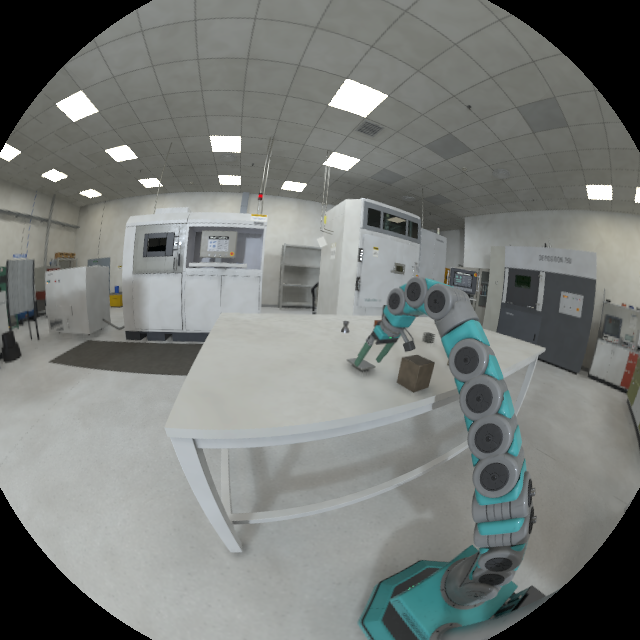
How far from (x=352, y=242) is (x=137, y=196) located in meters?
7.419

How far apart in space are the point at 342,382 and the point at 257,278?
286.5cm

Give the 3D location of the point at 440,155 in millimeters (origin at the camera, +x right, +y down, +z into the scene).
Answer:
(2317, -3162, 2881)

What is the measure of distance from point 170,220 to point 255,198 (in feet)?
14.545

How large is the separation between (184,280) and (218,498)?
10.308ft

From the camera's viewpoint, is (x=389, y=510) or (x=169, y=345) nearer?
(x=389, y=510)

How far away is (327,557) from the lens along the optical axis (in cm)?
52.2

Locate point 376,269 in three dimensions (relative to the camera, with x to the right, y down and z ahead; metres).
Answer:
(0.995, -0.889, 3.675)

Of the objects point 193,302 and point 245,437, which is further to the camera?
point 193,302

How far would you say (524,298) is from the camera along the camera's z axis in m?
3.427

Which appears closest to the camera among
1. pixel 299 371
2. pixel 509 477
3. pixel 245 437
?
pixel 509 477

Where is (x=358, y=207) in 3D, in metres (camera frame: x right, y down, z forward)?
(0.677, -1.978, 3.439)

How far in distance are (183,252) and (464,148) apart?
5.054m

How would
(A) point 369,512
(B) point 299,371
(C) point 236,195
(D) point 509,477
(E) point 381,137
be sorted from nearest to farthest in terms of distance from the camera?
(D) point 509,477 < (B) point 299,371 < (A) point 369,512 < (E) point 381,137 < (C) point 236,195

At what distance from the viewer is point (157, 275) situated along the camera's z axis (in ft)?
8.578

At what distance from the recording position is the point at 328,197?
6343 mm

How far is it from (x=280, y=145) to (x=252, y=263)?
2.568 m

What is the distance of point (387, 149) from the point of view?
3.165m

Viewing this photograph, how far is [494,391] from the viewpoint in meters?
0.257

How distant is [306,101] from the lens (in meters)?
2.034

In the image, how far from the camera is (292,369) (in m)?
0.675

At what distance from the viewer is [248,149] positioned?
341.4cm

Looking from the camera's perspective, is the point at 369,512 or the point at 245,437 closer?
the point at 245,437
